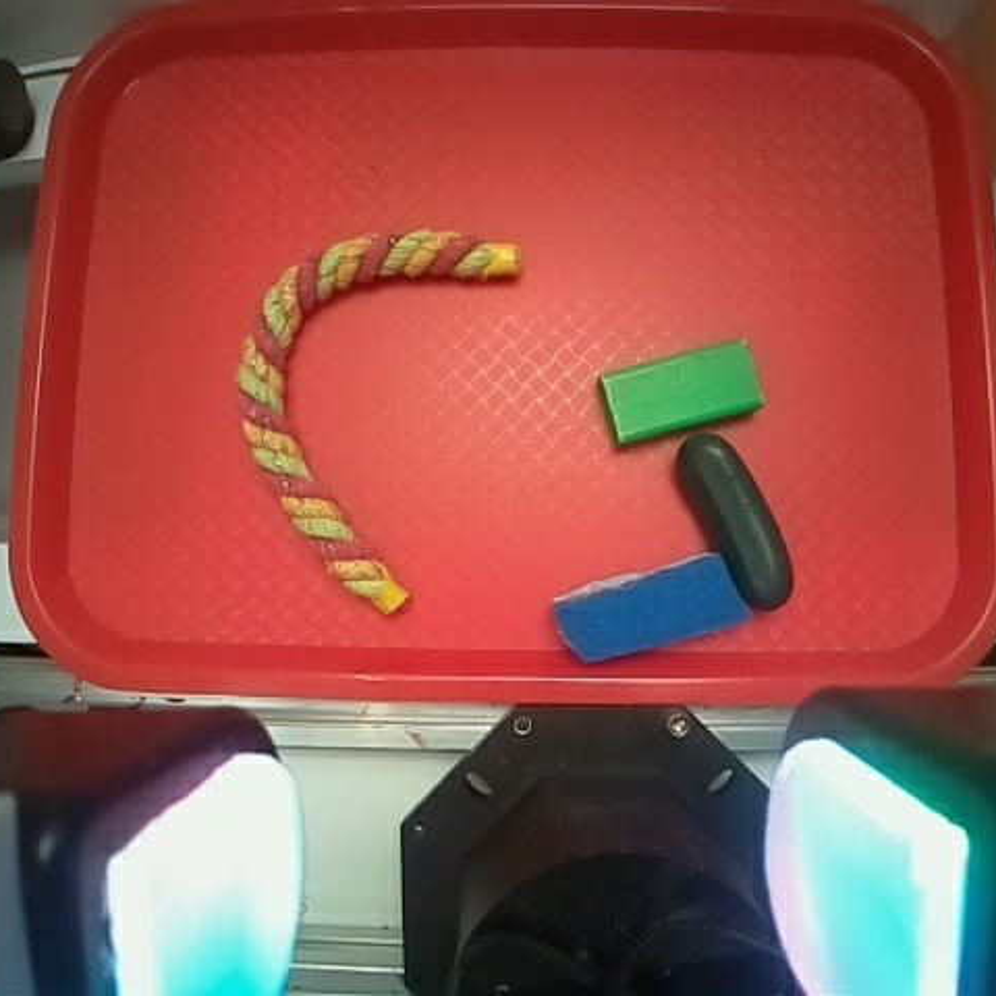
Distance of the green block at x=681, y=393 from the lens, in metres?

approximately 0.271 metres

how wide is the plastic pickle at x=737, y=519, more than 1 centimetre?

yes

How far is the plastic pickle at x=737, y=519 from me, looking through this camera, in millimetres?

approximately 252 millimetres

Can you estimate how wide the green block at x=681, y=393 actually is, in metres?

approximately 0.029 metres

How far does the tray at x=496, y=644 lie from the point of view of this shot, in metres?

approximately 0.277 metres

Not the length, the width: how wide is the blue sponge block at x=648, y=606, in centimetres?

approximately 2.9 centimetres

